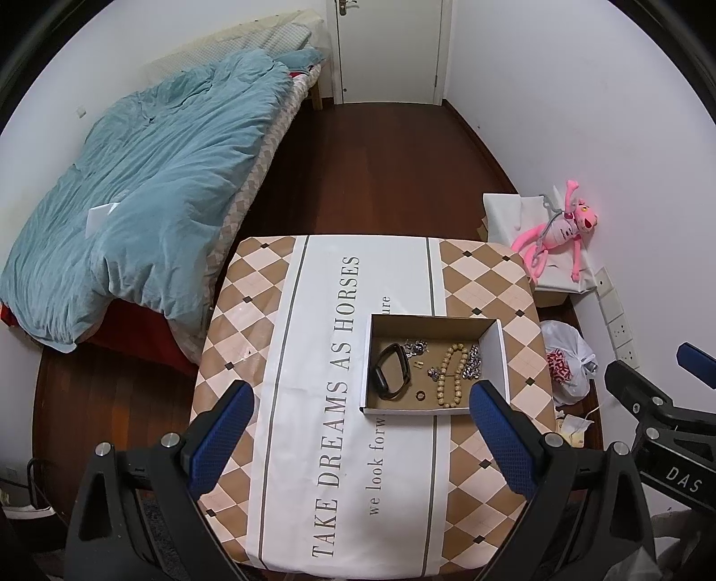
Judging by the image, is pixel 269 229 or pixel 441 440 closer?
pixel 441 440

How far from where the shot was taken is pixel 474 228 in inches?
44.76

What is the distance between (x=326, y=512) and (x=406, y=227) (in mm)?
1072

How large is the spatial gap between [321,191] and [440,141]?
0.94 metres

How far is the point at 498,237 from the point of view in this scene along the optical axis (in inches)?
33.78

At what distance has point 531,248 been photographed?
0.79m

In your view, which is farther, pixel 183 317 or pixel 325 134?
pixel 325 134

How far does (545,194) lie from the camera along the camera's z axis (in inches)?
33.63

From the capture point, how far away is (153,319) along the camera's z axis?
0.44m

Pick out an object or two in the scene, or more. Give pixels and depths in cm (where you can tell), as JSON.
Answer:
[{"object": "pink plush toy", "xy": [560, 233], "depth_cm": 72.4}, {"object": "black band", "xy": [392, 371]}, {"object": "shut door", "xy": [387, 49]}, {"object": "open cardboard box", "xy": [500, 358], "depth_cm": 31.6}, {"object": "small ring", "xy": [419, 394]}, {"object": "wooden bead bracelet", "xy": [452, 376]}]

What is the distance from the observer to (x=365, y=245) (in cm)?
49.6

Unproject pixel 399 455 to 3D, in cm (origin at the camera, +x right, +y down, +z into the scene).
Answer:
(5.3, 20.1, 32.2)

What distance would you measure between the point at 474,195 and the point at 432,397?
1229mm

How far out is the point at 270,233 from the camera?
1.14 m

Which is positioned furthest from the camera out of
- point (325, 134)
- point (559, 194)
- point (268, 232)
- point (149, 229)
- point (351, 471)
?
point (325, 134)

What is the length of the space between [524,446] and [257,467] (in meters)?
0.36

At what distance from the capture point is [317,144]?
1.52 meters

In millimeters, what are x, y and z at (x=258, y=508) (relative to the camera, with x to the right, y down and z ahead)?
(-140, 282, 282)
